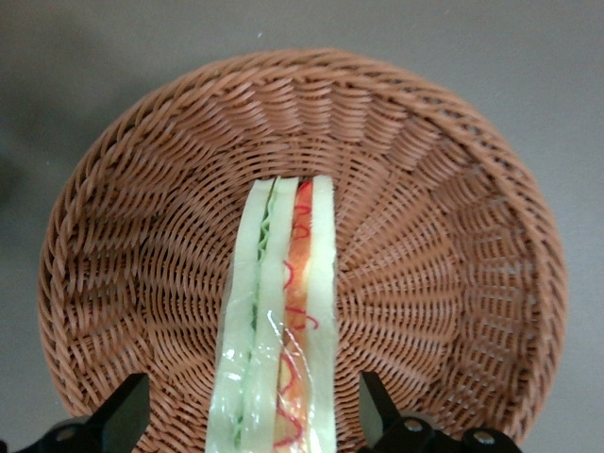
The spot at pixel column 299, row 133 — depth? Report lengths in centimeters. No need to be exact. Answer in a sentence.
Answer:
Relative to the camera, the spot at pixel column 299, row 133 sits at a depth of 22 centimeters.
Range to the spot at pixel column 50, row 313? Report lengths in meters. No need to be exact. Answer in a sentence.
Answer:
The camera is separated from the spot at pixel column 50, row 313 by 0.20 meters.
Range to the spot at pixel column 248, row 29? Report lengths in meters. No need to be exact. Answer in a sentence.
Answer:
The spot at pixel column 248, row 29 appears at a camera distance of 0.23 meters.
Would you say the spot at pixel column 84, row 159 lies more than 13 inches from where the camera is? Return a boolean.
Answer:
false
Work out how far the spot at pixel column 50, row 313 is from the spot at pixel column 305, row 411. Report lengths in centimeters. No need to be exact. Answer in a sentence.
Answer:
The distance of the spot at pixel column 50, row 313 from the spot at pixel column 305, row 411 is about 15 centimeters.
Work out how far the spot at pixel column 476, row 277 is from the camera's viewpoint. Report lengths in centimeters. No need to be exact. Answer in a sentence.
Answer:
The spot at pixel column 476, row 277 is at a depth of 23 centimeters.
